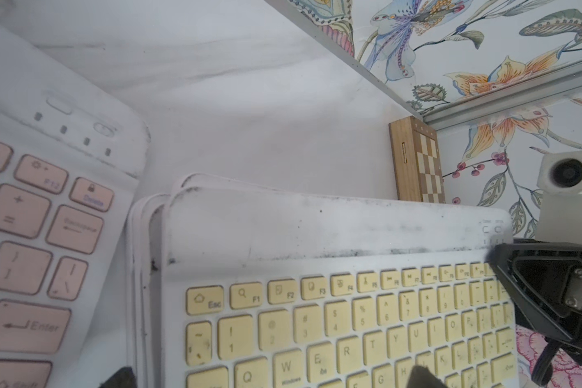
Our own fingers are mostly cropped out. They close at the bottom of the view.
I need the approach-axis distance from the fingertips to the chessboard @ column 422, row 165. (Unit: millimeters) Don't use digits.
two hundred ninety-nine millimetres
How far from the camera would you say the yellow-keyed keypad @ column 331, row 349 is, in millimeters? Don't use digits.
one hundred twenty-nine millimetres
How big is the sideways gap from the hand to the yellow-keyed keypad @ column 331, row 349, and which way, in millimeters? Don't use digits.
right twenty-seven millimetres
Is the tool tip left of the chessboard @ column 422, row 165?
yes
